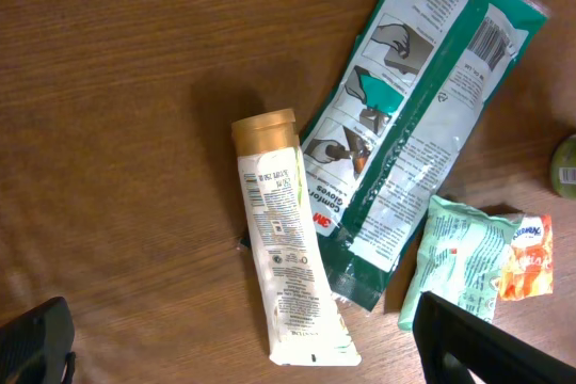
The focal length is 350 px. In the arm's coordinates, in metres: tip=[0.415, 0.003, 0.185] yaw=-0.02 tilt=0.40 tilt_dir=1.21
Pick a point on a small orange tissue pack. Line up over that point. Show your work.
Small orange tissue pack: at (527, 271)
Going straight down, the gripper lands at: (210, 215)
Offset right in the picture ≈ 0.289 m
Offset up in the picture ≈ -0.052 m
Picture right, in the arm's axes = (cos(yaw), sin(yaw)) = (cos(-0.02), sin(-0.02)) = (1.000, -0.020)
Picture up, in the arm's axes = (-sin(yaw), cos(yaw)) = (0.020, 1.000)
Move = offset right · picture right + offset up · picture up = 0.289 · (1.000, -0.020) + (-0.052) · (0.020, 1.000) = (0.288, -0.058) m
Target = tip + move = (0.415, 0.003) + (0.288, -0.058) = (0.703, -0.055) m
Length of the move = √(0.288² + (-0.058)²) = 0.294 m
Lined up before moving (within 0.02 m)? 0.294 ≥ 0.02, so no
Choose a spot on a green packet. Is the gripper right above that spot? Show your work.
Green packet: at (440, 48)
Going straight down, the gripper lands at: (210, 215)
Offset right in the picture ≈ 0.188 m
Offset up in the picture ≈ 0.141 m
Picture right, in the arm's axes = (cos(yaw), sin(yaw)) = (cos(-0.02), sin(-0.02)) = (1.000, -0.020)
Picture up, in the arm's axes = (-sin(yaw), cos(yaw)) = (0.020, 1.000)
Move = offset right · picture right + offset up · picture up = 0.188 · (1.000, -0.020) + 0.141 · (0.020, 1.000) = (0.191, 0.137) m
Target = tip + move = (0.415, 0.003) + (0.191, 0.137) = (0.606, 0.140) m
Length of the move = √(0.191² + 0.137²) = 0.235 m
Lined up (within 0.02 m)? 0.235 ≥ 0.02, so no
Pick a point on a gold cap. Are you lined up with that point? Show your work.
Gold cap: at (264, 133)
Going straight down, the gripper lands at: (210, 215)
Offset right in the picture ≈ 0.034 m
Offset up in the picture ≈ 0.063 m
Picture right, in the arm's axes = (cos(yaw), sin(yaw)) = (cos(-0.02), sin(-0.02)) = (1.000, -0.020)
Picture up, in the arm's axes = (-sin(yaw), cos(yaw)) = (0.020, 1.000)
Move = offset right · picture right + offset up · picture up = 0.034 · (1.000, -0.020) + 0.063 · (0.020, 1.000) = (0.035, 0.062) m
Target = tip + move = (0.415, 0.003) + (0.035, 0.062) = (0.450, 0.065) m
Length of the move = √(0.035² + 0.062²) = 0.071 m
Lined up (within 0.02 m)? 0.071 ≥ 0.02, so no
